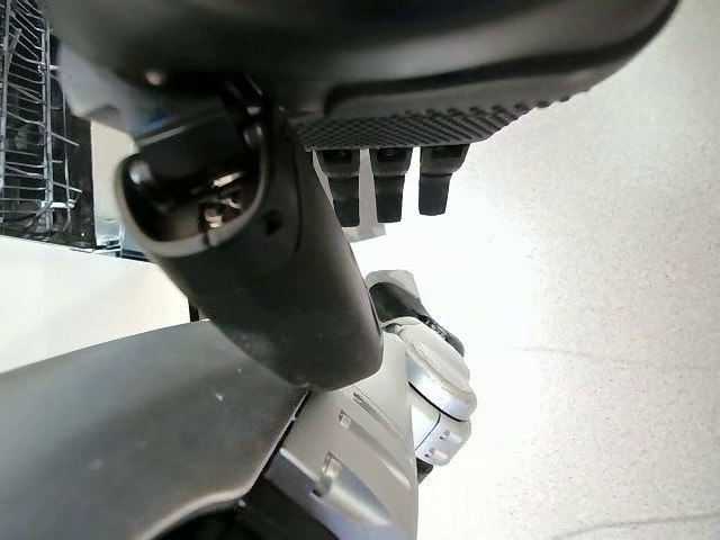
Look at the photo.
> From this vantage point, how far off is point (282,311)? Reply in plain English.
I'd estimate 7.3 cm.
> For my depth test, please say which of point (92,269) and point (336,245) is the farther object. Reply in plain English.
Point (92,269), by depth.
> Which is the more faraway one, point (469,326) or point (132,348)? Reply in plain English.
It would be point (469,326).
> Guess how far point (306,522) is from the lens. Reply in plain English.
8.0 cm from the camera.
